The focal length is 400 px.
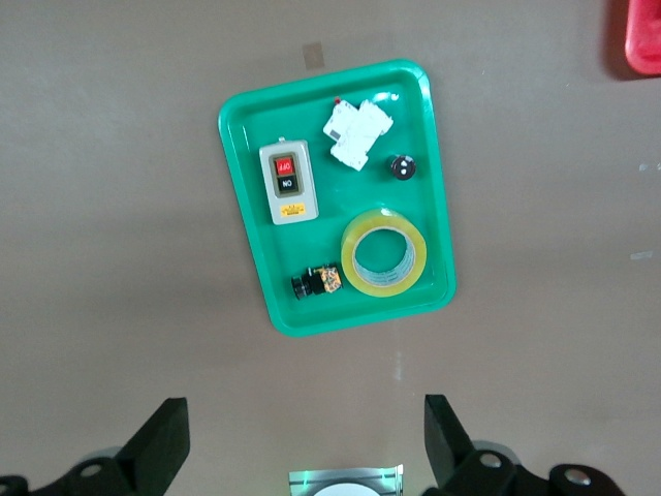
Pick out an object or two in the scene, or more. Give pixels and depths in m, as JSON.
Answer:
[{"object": "green tray", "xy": [279, 254], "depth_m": 0.564}]

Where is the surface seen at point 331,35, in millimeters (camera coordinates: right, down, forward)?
(-3, -267, 491)

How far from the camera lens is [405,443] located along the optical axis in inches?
26.04

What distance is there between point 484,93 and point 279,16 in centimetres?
27.5

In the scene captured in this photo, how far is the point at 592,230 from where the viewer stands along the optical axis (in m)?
0.57

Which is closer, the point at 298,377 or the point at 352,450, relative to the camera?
the point at 298,377

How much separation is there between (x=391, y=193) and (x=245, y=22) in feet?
0.92

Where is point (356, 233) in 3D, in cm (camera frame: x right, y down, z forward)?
(2.9, -2.5, 50.9)

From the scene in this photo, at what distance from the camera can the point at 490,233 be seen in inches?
22.21

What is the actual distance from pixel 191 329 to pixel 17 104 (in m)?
0.37

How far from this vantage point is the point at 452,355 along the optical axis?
2.026 feet

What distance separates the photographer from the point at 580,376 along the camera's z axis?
63.2 centimetres

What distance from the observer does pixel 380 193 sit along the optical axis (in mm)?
545

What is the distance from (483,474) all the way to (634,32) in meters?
0.60

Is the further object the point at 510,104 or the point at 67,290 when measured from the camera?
the point at 67,290

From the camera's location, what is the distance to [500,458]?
10.3 centimetres

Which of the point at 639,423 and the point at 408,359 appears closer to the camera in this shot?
the point at 408,359

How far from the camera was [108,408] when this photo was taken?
63.3cm
